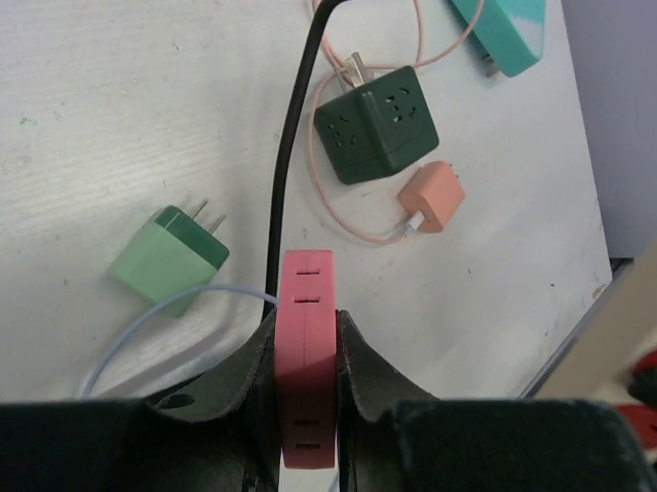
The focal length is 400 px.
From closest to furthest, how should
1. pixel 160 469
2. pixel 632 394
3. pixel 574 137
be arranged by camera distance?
1. pixel 160 469
2. pixel 632 394
3. pixel 574 137

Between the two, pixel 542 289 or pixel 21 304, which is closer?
pixel 21 304

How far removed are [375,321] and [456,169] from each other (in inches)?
6.43

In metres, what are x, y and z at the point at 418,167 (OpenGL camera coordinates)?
(0.070, 0.069, -0.338)

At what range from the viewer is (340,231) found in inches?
11.44

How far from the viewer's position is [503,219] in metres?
0.414

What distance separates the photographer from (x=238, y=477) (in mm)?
66

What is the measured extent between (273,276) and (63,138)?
0.128 metres

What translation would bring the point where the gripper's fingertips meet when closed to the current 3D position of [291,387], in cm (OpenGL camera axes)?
(-0.3, -1.1, 4.6)

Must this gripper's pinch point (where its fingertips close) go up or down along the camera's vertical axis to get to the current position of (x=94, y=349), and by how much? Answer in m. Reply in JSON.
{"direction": "down", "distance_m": 0.026}

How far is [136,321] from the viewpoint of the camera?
20.7cm

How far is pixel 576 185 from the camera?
1.689ft

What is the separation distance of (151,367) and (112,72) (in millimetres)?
157

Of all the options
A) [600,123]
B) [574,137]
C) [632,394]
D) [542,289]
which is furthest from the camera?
[600,123]

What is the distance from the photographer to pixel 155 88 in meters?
0.216

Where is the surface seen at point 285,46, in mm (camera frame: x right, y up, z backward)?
(-33, 134, -263)

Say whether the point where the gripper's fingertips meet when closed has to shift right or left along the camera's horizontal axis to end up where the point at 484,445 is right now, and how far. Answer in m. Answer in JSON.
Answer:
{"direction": "right", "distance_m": 0.020}

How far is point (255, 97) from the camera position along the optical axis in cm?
25.1

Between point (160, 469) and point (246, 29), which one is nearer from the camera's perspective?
point (160, 469)

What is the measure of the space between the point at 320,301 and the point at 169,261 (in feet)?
0.367

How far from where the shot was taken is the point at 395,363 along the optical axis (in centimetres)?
32.3

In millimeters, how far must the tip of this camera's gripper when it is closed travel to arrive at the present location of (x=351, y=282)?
149

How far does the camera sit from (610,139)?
55.9 centimetres

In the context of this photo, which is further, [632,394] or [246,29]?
[246,29]

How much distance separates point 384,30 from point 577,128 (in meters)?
0.343

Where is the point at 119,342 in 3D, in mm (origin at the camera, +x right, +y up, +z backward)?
(-111, -48, -205)

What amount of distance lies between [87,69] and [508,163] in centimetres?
37.9
